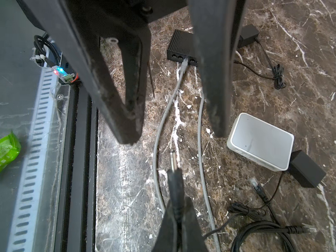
Distance from the loose network plug near [257, 185] to the white-and-grey switch near [260, 139] in m? No need to be exact.
0.07 m
Camera-to-small black switch near [179, 48] range in m? No need to be exact.
0.32 m
From this vantage point, how far off is the loose network plug near [257, 185] in m? No need to be exact.
0.23 m
Give the range difference of the white-and-grey switch near [260, 139] relative to the black barrel plug near [176, 181]. Report lengths in m. No need to be exact.
0.17 m
Work out whether pixel [294, 168] or pixel [54, 87] is the more distant one.
pixel [54, 87]
From the camera's point of view, is pixel [160, 40] more than 0.2 m away? Reply YES or NO.
YES
